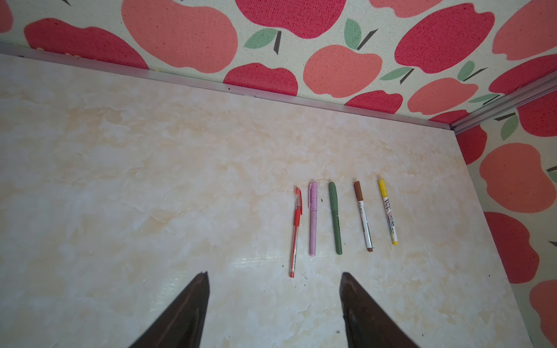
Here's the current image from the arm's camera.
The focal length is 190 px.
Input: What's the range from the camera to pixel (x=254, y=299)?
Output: 323 millimeters
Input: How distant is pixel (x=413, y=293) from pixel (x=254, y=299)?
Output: 347 millimeters
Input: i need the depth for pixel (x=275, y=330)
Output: 319 millimeters
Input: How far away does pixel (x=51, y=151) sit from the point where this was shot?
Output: 301 millimeters
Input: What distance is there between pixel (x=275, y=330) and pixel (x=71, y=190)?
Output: 377 millimeters
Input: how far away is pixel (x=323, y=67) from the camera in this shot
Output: 444 millimeters
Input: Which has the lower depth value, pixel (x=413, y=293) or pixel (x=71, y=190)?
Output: pixel (x=71, y=190)
